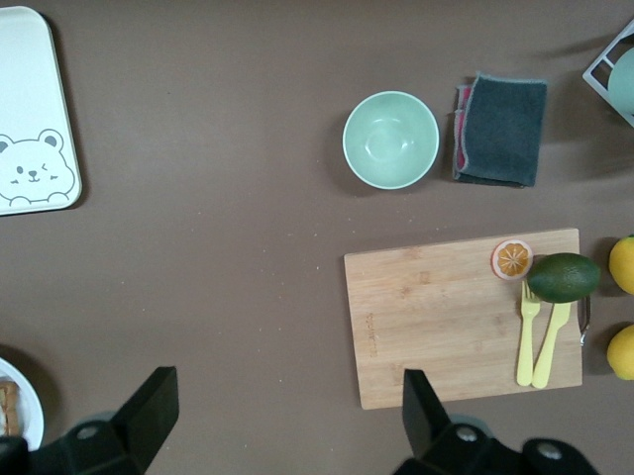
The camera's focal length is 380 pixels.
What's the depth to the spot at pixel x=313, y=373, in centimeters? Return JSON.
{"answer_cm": 58.1}
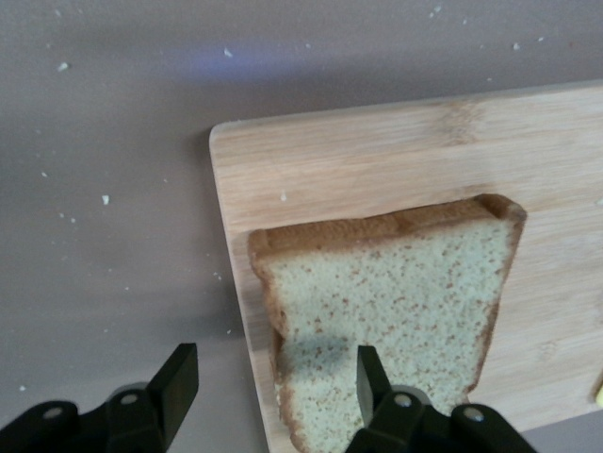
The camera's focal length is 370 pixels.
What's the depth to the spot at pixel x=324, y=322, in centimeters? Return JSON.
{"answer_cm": 15.3}
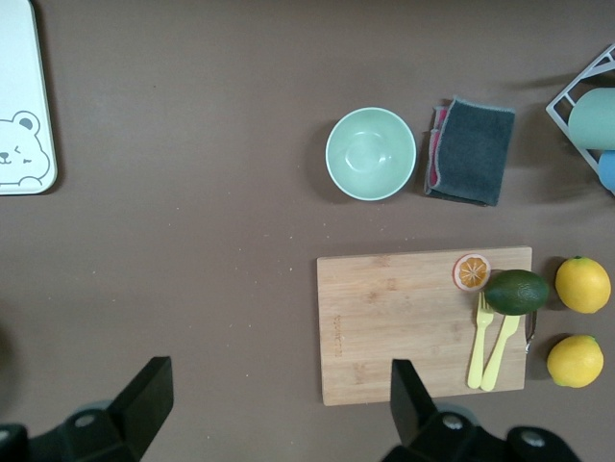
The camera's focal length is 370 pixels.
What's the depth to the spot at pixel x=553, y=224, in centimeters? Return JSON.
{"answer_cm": 57.2}
